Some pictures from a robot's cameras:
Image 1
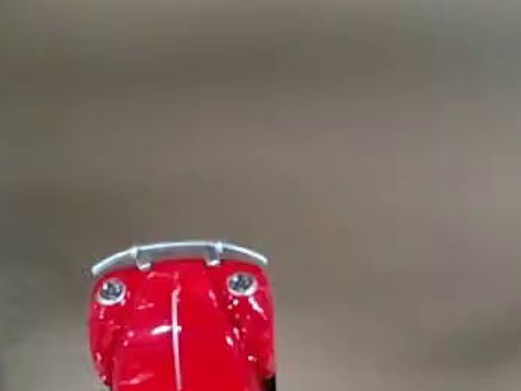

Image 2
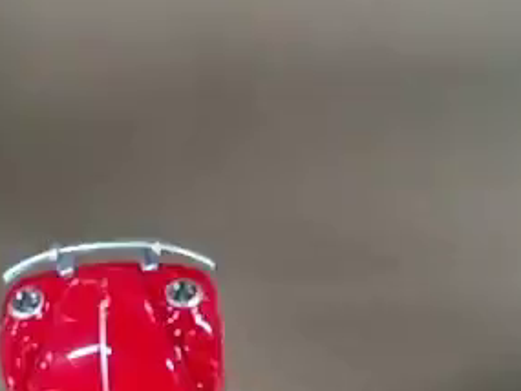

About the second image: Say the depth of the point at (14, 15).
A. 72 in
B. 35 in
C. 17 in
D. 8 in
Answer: C
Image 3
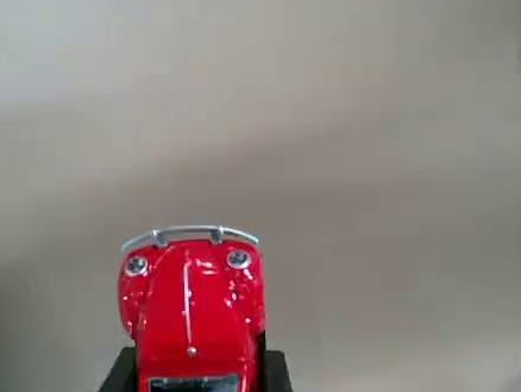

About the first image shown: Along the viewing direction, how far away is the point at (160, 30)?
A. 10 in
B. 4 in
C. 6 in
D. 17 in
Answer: D
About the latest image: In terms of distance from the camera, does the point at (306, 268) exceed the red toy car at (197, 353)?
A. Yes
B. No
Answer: A
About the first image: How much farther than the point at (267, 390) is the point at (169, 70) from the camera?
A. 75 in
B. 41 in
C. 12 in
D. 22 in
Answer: C
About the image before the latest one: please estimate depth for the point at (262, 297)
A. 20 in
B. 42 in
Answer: A
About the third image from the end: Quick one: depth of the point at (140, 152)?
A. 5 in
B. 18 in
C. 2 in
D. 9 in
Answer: B
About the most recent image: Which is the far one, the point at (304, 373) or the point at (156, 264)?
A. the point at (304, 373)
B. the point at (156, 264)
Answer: A
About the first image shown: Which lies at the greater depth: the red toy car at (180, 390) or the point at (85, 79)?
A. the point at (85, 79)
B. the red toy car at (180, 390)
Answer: A
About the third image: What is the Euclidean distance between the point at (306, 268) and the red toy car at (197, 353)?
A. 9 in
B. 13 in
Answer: B
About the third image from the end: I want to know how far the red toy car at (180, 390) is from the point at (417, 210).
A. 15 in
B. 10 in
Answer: A
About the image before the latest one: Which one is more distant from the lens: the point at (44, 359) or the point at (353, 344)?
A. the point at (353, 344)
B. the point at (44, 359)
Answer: A
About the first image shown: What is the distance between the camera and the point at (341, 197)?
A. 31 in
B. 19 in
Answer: B
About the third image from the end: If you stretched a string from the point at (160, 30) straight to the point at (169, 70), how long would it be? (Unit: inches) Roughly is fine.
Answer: 1 in
